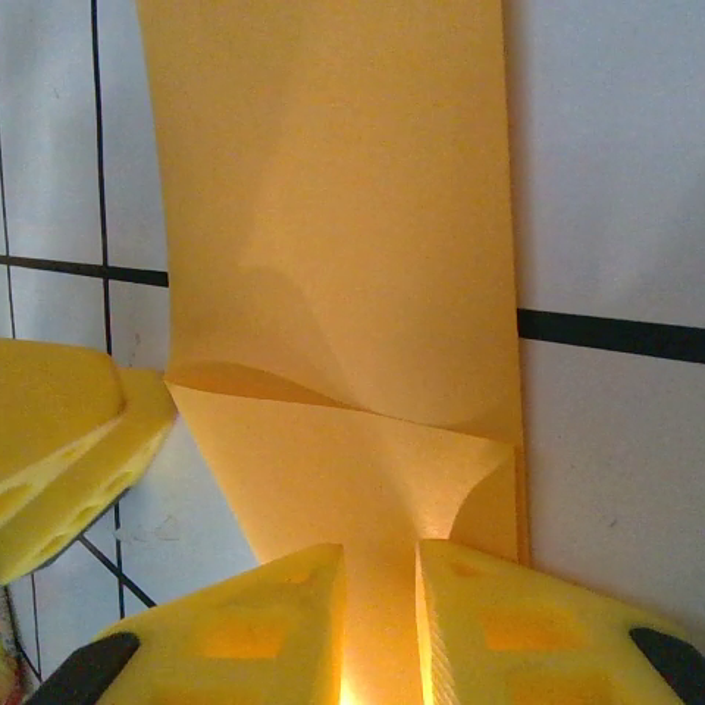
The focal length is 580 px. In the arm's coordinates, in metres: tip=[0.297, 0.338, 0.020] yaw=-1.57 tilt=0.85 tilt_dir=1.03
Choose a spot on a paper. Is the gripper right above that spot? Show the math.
Paper: at (332, 132)
Going straight down, the gripper lands at: (409, 559)
Offset right in the image ≈ -0.014 m
Offset up in the image ≈ 0.073 m
Image right, in the arm's axes = (cos(yaw), sin(yaw)) = (cos(-1.57), sin(-1.57)) = (0.001, -1.000)
Image up, in the arm's axes = (-sin(yaw), cos(yaw)) = (1.000, 0.001)
Move = offset right × image right + offset up × image up = -0.014 × (0.001, -1.000) + 0.073 × (1.000, 0.001) = (0.073, 0.014) m
Target = tip + move = (0.297, 0.338) + (0.073, 0.014) = (0.370, 0.352) m
Length of the move = √(0.073² + 0.014²) = 0.074 m
Lined up (within 0.02 m)? 0.074 ≥ 0.02, so no
